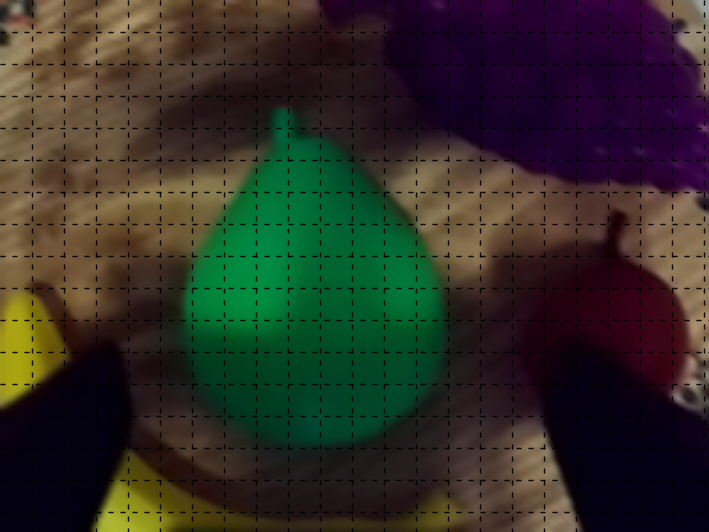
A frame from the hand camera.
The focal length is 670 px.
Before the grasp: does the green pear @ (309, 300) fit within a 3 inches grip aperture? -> yes
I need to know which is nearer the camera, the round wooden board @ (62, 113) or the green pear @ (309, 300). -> green pear
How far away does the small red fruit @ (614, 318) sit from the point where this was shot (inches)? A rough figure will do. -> 6
